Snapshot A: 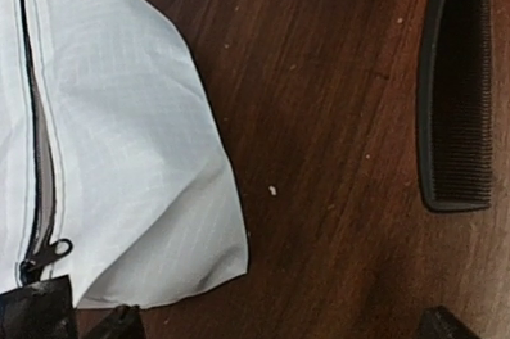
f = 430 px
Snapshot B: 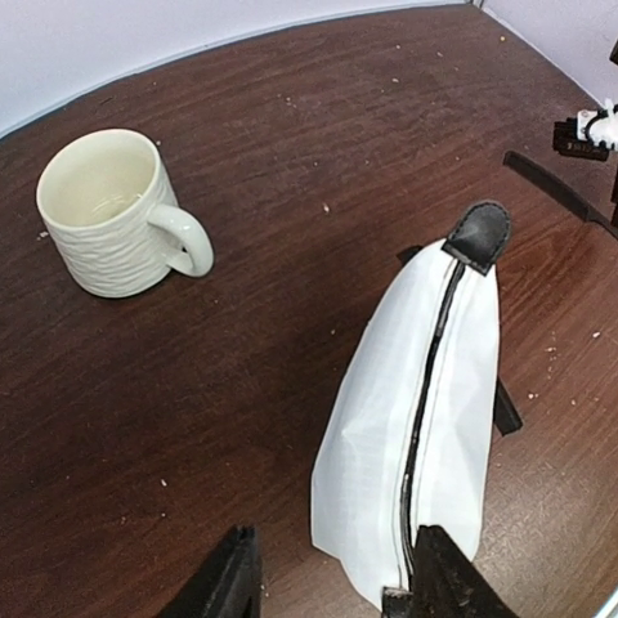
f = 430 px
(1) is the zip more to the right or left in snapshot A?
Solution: left
